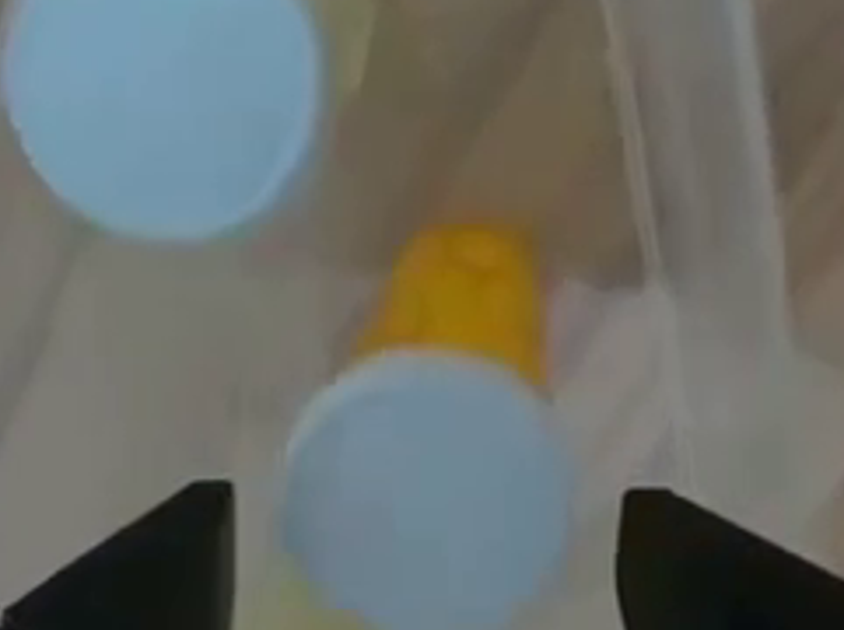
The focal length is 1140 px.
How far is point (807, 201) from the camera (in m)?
0.147
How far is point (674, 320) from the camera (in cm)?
15.6
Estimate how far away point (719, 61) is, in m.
0.143
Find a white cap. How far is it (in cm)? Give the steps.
Pixel: (162, 40)
Endpoints: (1, 71), (323, 71)
Size in pixels = 323 - 1 = 322 px
Physical size ≈ 2.6 cm
Distance from the camera = focal length * physical size / size in pixels = 1140 * 2.6 / 322 = 9.2 cm
